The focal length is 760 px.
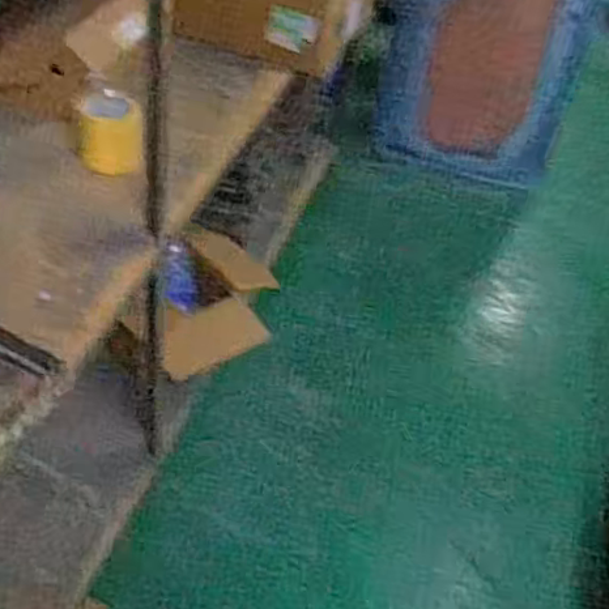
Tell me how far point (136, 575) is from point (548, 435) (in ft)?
3.284

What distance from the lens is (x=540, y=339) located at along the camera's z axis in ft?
7.770

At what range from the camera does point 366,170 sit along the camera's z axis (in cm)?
270.6

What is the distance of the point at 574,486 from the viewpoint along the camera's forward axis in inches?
67.40

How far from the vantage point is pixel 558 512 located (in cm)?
164.6

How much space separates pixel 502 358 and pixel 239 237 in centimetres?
84.2

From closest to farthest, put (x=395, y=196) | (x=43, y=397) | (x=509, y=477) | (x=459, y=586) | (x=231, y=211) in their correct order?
1. (x=43, y=397)
2. (x=459, y=586)
3. (x=509, y=477)
4. (x=231, y=211)
5. (x=395, y=196)

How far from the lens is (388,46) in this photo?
265.4 centimetres

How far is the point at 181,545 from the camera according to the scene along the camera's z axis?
1.604 meters

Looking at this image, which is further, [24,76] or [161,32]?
[24,76]

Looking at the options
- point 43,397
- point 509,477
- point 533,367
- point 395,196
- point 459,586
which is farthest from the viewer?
point 395,196

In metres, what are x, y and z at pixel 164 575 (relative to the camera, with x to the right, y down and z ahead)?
(-0.300, 0.576, 1.555)

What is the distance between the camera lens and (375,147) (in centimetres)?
272.6

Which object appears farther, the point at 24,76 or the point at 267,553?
the point at 267,553

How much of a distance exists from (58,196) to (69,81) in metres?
0.246

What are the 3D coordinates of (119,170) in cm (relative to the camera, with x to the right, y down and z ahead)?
(-33.4, -23.7, 135.9)

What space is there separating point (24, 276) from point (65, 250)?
8.9 centimetres

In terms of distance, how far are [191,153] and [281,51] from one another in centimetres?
41.3

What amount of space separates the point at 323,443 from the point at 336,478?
140 millimetres

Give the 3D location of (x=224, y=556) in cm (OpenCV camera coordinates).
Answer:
(-17.6, 54.7, 159.9)

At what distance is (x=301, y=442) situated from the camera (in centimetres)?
183.7

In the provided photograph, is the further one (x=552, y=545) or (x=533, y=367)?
(x=533, y=367)

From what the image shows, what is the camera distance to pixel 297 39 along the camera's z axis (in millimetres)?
1756
